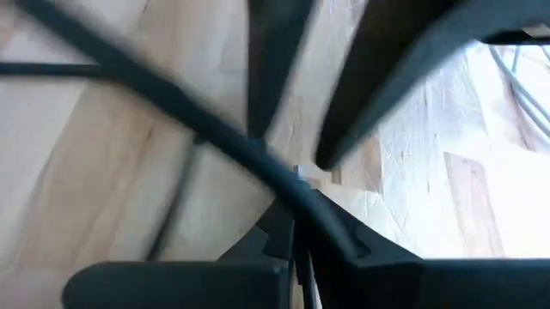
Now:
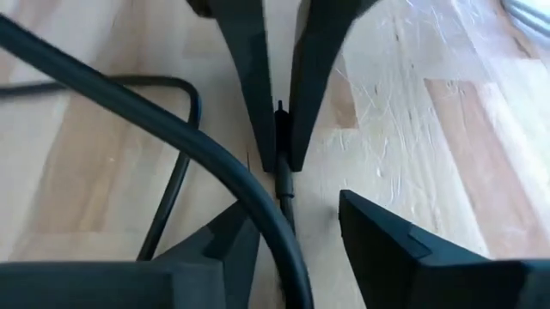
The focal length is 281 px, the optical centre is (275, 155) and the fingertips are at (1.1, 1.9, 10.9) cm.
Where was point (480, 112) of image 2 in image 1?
[485, 197]
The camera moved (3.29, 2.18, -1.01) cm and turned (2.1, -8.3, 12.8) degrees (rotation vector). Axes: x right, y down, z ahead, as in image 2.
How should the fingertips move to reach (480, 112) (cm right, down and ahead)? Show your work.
Same point in image 1: (485, 197)
Lens distortion: small
With the camera's turn undone = (485, 197) rotated by (-2.1, 8.3, -12.8) degrees = (564, 155)
Parallax in x = 564 − 480 = 84 px
Pixels from centre = 564 − 275 = 289 px
Depth = (focal length × move right − pixels from centre × move ahead) ÷ parallax = (281 × 3.29 − 289 × (-1.01)) ÷ 84 = (924.49 − (-291.89)) ÷ 84 = 1216.38 ÷ 84 = 14.5 cm
Right of the camera ≈ 10.8 cm
Down from the camera ≈ -2.2 cm
From the fingertips = (right, down, depth) − fingertips = (10.8, -2.2, 14.5) − (1.1, 1.9, 10.9) = (9.7, -4.1, 3.6) cm
If I closed now, would that point be between the fingertips? no
